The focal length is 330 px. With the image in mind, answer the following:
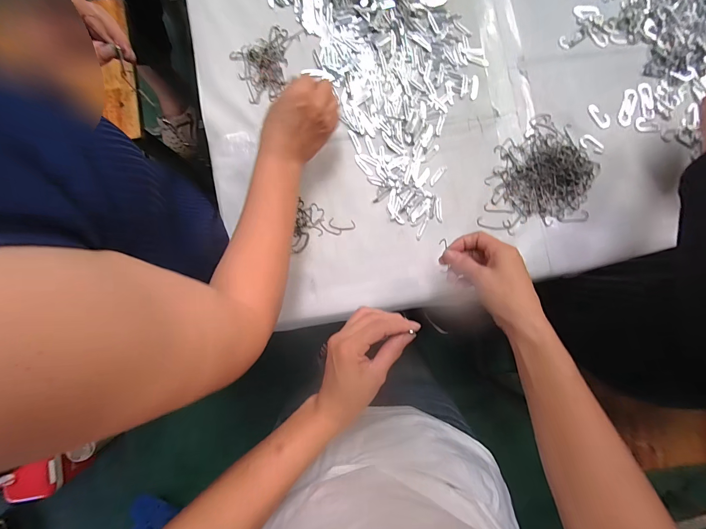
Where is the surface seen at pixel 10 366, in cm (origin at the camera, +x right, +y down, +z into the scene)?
(-12.2, 3.6, 11.6)

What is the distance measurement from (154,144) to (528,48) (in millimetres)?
712

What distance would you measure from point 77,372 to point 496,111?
544mm

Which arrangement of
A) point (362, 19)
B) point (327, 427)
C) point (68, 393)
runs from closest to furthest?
point (68, 393) < point (327, 427) < point (362, 19)

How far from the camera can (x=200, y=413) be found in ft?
3.91

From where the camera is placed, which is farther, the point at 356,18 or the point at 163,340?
the point at 356,18

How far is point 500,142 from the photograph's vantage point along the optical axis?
0.47 meters

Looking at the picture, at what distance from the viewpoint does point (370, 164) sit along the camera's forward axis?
469 mm

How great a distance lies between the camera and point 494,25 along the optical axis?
484 millimetres

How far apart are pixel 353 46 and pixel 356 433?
52.5cm

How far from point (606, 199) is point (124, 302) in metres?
0.58

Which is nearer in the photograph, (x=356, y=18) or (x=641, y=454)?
(x=356, y=18)

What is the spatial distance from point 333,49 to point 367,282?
34.5 centimetres

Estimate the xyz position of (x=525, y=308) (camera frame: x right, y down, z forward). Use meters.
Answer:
(0.163, 0.041, 0.309)

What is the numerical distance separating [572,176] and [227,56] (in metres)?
0.52

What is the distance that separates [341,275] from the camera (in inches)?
18.22

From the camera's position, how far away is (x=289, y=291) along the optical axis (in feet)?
1.48

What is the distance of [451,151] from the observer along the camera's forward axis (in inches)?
18.59

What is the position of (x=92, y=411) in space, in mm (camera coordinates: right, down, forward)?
(-124, 70, 156)

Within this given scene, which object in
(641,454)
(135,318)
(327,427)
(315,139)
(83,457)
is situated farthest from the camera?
(83,457)

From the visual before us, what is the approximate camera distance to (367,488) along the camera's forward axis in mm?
274

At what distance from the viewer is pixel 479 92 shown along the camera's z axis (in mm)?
480
